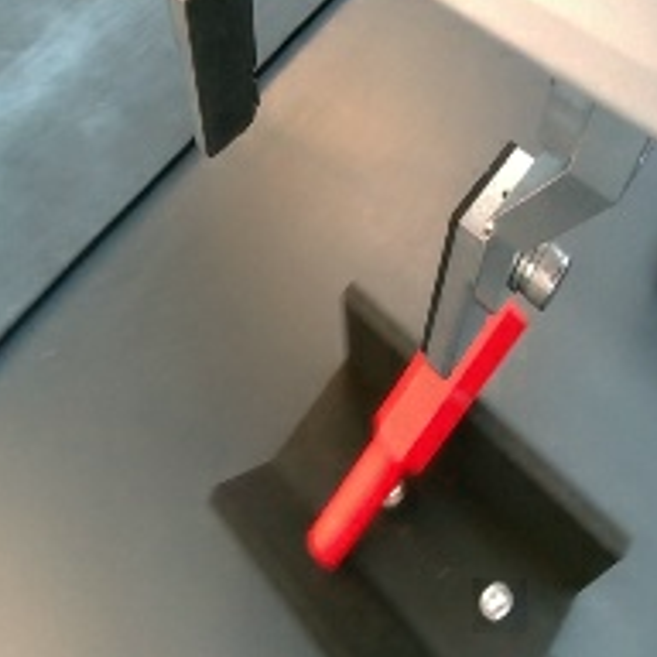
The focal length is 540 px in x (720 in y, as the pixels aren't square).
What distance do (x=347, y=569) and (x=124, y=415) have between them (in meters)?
0.12

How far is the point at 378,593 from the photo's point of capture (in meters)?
0.21

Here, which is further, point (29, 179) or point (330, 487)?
point (29, 179)

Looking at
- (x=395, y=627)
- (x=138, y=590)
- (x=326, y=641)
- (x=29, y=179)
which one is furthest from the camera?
(x=29, y=179)

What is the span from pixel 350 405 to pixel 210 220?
0.393 ft

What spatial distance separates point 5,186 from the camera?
27.2 cm

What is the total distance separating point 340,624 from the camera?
0.611 ft

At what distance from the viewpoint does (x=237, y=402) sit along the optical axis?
25.8 centimetres

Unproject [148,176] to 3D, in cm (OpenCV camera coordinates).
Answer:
(-10.5, -6.7, 30.7)

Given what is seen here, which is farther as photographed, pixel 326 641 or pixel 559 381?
pixel 559 381

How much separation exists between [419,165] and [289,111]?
85mm

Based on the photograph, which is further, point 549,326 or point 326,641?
point 549,326

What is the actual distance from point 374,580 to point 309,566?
3.1cm

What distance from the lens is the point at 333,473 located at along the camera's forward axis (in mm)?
234

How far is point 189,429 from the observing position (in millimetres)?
254

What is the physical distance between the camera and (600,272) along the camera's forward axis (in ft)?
0.89

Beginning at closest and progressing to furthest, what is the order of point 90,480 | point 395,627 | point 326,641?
point 326,641 < point 395,627 < point 90,480

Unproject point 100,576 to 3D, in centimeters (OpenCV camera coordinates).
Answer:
(-10.1, 8.2, 23.0)

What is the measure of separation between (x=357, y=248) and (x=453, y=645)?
15.1 centimetres

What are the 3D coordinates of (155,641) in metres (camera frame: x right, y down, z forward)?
(-0.072, 0.098, 0.218)

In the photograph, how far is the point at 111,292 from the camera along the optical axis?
0.29m

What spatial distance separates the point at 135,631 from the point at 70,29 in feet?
0.78

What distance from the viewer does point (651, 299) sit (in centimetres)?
26.4
